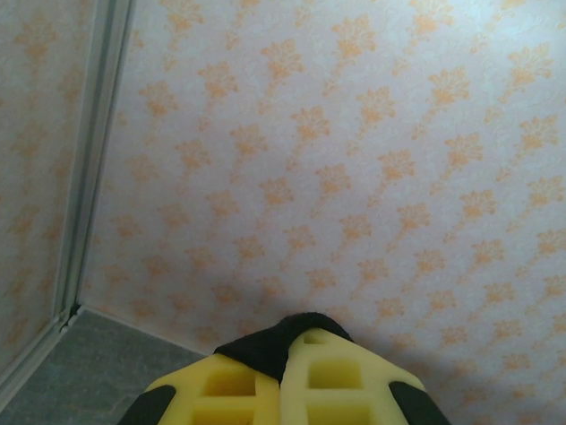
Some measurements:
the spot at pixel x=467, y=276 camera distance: 607 mm
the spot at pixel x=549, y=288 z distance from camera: 601 mm
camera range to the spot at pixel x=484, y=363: 702 mm
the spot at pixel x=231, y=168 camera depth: 550 mm
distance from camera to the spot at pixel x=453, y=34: 435 mm
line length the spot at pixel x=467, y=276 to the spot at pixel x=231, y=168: 441 mm
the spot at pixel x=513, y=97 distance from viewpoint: 464 mm
